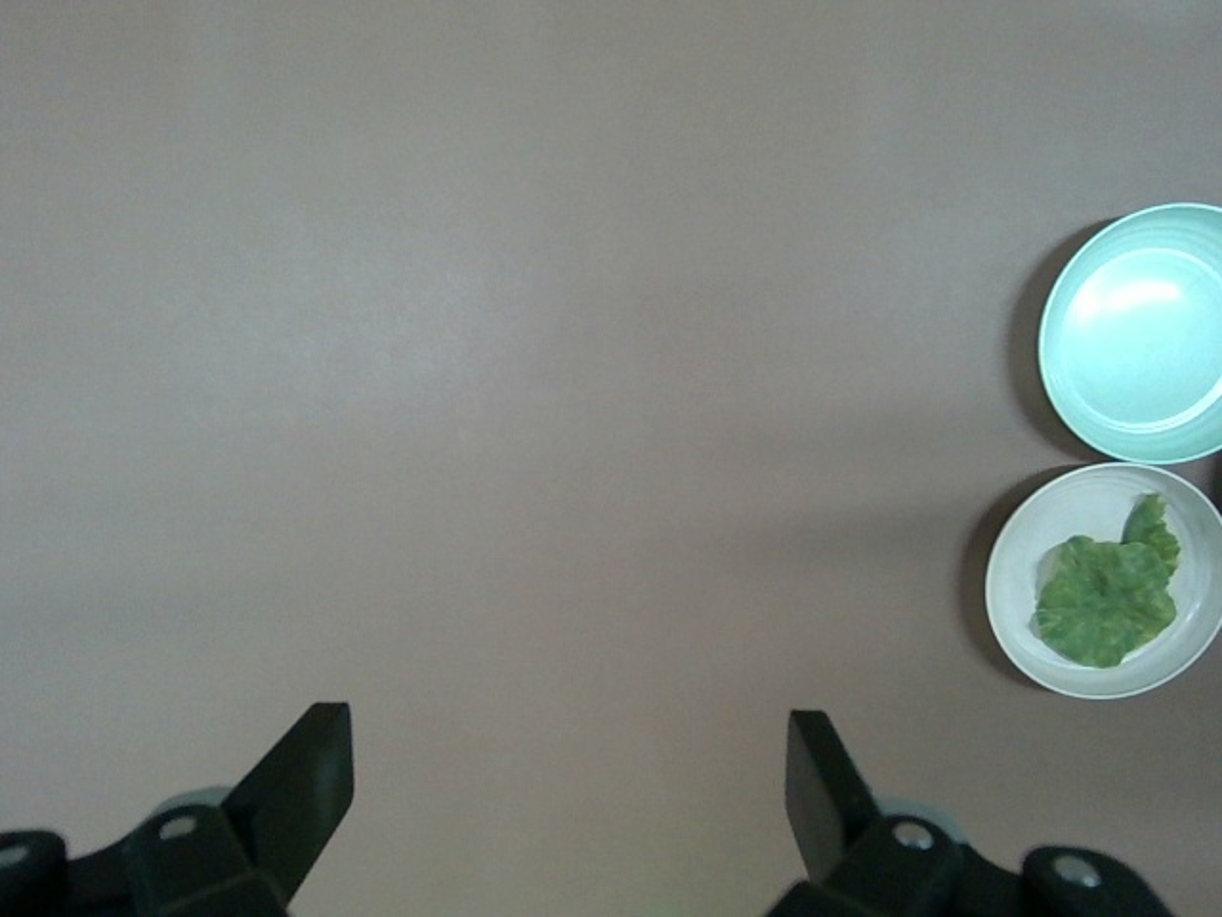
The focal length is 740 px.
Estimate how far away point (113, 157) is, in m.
0.586
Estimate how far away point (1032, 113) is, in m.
0.566
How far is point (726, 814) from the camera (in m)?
0.652
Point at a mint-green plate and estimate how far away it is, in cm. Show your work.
Pixel: (1131, 329)
Endpoints: (1130, 214), (1130, 461)
Apparent size = 461 - 214 = 247 px
True size ~ 18.8 cm
Depth = focal length * true size / apparent size = 740 * 18.8 / 247 = 56.3 cm
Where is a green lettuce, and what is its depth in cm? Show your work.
Pixel: (1104, 600)
Endpoints: (1082, 536), (1145, 645)
Apparent size = sqrt((1145 - 1082)**2 + (645 - 536)**2) = 126 px
True size ~ 10.8 cm
Depth = focal length * true size / apparent size = 740 * 10.8 / 126 = 63.4 cm
